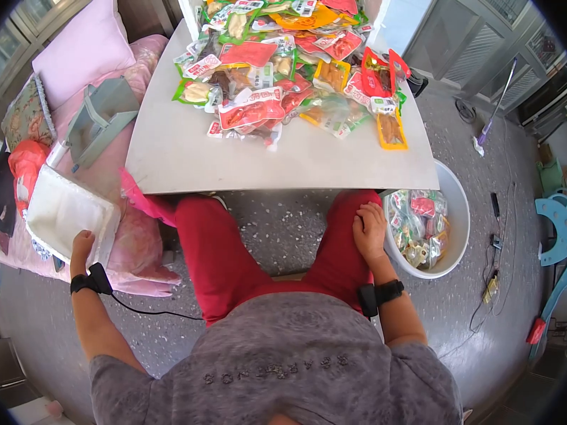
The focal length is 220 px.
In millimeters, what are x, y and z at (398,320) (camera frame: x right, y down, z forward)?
(220, 204, 331)

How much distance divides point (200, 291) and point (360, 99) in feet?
1.881

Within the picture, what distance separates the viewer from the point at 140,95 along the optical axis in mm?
526

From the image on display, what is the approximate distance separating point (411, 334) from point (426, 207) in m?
0.651

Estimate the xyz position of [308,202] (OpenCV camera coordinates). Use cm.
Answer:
(10.2, -4.0, 89.5)

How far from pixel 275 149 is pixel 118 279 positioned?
530 mm

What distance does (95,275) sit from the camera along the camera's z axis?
0.306 m

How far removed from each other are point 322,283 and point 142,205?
440mm

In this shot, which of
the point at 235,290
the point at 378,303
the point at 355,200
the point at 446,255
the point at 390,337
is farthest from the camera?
the point at 446,255

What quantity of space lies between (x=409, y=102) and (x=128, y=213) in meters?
0.861

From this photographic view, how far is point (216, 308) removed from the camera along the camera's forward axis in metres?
0.412

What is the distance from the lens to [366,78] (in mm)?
432

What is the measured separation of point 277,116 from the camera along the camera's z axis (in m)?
0.418

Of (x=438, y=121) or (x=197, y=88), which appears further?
(x=438, y=121)

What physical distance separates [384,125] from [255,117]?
0.991 feet

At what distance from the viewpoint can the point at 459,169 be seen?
967 mm

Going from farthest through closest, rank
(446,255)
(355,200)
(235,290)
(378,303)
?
1. (446,255)
2. (355,200)
3. (235,290)
4. (378,303)

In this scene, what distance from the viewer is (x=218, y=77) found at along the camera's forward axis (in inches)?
15.06

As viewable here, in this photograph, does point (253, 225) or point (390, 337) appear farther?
point (253, 225)

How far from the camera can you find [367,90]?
17.26 inches

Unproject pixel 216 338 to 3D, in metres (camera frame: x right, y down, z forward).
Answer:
(-0.086, 0.164, 0.237)

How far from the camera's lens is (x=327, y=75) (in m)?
0.419

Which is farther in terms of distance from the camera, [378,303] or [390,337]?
[378,303]
